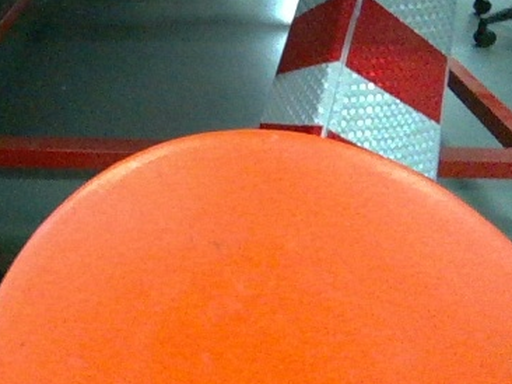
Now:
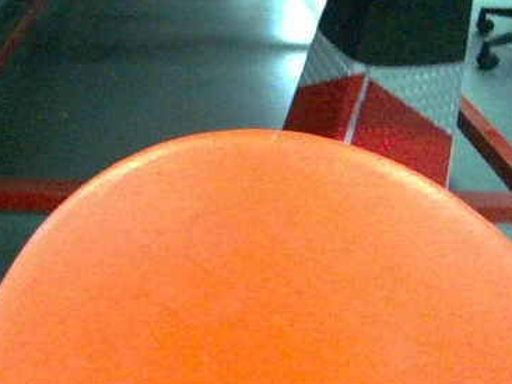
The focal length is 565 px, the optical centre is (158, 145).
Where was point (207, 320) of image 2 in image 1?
moved
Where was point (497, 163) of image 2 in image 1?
[493, 124]
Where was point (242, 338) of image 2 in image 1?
moved
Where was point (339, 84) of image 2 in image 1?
[334, 2]
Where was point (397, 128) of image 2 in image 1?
[392, 46]
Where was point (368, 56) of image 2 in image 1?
out of view
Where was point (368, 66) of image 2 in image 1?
out of view
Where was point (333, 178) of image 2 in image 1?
on the gripper
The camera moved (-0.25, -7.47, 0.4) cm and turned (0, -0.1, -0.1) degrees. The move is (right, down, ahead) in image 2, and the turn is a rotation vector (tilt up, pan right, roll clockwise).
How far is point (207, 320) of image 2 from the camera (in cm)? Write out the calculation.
Match in image 1: it moved, so can't triangulate
Depth ≈ 6.4 cm
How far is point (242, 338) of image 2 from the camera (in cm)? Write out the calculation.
Match in image 1: it moved, so can't triangulate
Depth ≈ 6.3 cm
